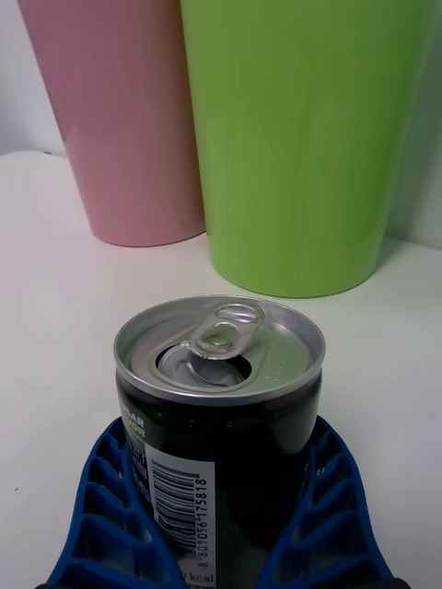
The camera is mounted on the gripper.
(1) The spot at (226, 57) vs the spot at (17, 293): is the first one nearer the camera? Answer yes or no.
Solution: Yes.
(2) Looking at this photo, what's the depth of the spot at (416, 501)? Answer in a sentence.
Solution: I'd say 0.153 metres.
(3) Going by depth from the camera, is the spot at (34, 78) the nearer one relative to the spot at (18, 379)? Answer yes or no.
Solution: No.
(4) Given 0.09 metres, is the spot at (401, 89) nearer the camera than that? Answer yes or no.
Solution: No.
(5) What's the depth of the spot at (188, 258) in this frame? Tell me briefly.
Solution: Depth: 0.331 metres.
